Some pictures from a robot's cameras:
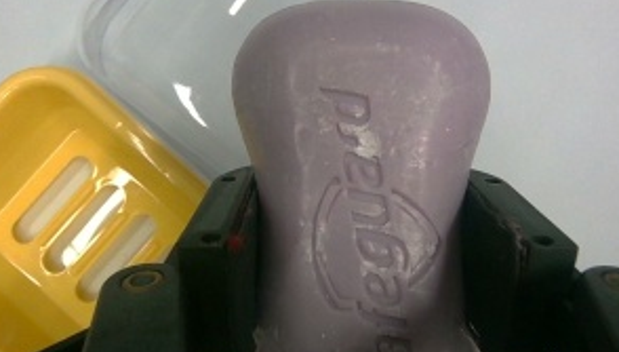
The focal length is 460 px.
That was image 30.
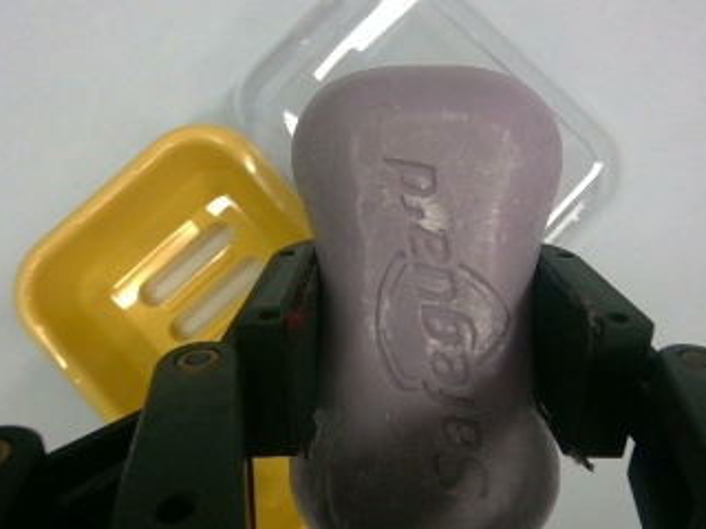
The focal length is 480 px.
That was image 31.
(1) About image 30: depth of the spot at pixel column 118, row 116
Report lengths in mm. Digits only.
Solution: 160
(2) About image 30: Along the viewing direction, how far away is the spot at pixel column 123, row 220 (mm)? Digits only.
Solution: 183
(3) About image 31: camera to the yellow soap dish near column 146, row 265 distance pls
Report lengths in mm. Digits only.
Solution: 181
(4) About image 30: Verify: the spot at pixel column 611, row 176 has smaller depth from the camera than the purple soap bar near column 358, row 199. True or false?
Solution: false
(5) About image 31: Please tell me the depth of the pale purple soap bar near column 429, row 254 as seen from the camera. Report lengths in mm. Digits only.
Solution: 73
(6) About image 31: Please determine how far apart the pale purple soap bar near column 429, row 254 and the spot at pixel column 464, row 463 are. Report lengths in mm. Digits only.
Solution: 32
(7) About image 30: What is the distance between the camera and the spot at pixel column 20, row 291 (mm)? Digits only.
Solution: 177
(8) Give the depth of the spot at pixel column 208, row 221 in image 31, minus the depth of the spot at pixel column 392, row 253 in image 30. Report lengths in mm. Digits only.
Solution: 109
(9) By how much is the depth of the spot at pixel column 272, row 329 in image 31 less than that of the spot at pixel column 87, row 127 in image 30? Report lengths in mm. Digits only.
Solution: 112
